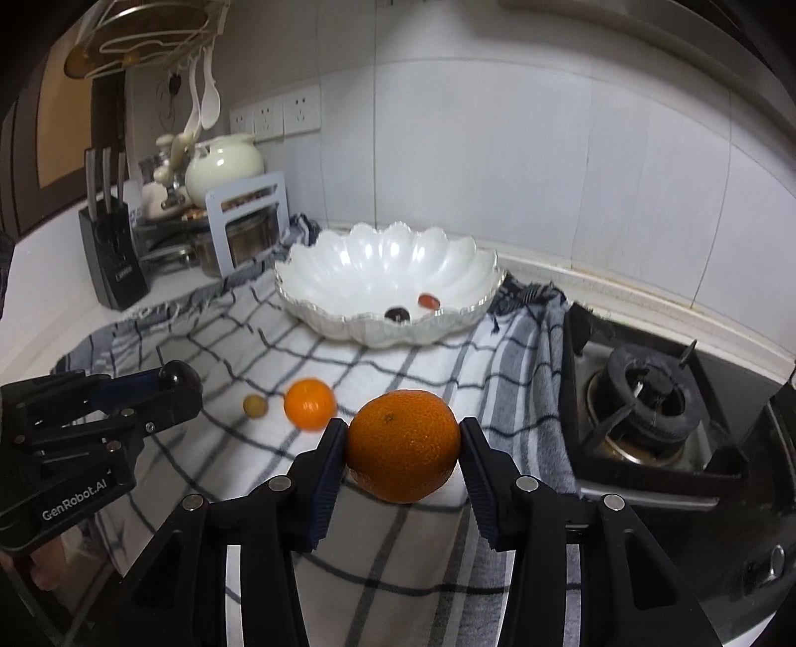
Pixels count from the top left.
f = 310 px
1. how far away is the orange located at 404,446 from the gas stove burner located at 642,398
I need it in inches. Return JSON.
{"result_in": 9.7}
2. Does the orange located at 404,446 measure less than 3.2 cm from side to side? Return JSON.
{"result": false}
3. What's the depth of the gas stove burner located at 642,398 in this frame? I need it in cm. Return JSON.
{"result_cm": 21.4}
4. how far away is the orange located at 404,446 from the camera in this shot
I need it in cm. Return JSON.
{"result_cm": 10.1}
